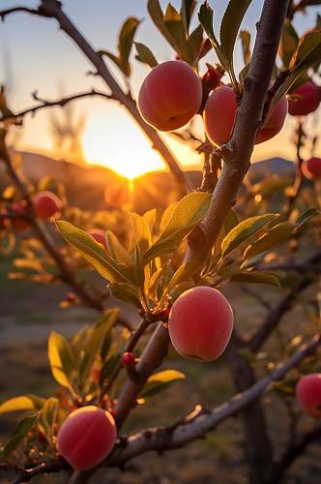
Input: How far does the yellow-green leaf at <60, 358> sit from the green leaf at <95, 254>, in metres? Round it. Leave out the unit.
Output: 0.29
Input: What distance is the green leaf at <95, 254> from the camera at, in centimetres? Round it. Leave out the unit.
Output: 53
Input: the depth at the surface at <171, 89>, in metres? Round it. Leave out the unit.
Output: 0.58
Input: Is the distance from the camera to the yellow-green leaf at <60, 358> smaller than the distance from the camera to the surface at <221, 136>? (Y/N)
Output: N
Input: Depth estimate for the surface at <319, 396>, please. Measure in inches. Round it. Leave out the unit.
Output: 36
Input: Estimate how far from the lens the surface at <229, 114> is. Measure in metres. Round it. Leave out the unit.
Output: 0.58
